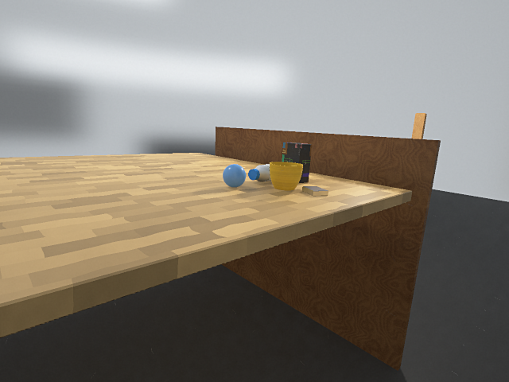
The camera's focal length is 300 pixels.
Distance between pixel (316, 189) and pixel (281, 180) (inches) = 3
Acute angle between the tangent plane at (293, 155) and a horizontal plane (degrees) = 90
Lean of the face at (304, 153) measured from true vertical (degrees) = 0
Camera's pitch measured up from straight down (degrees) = 78
